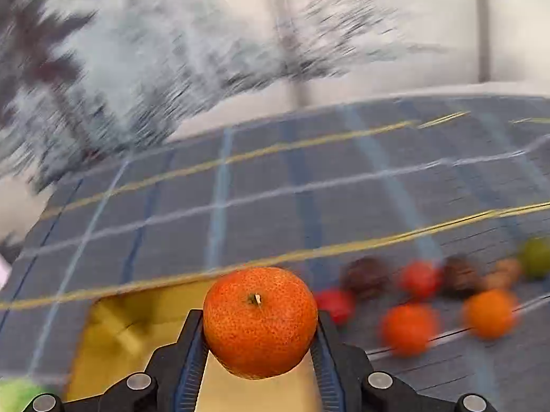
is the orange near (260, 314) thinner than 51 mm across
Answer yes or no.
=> Yes.
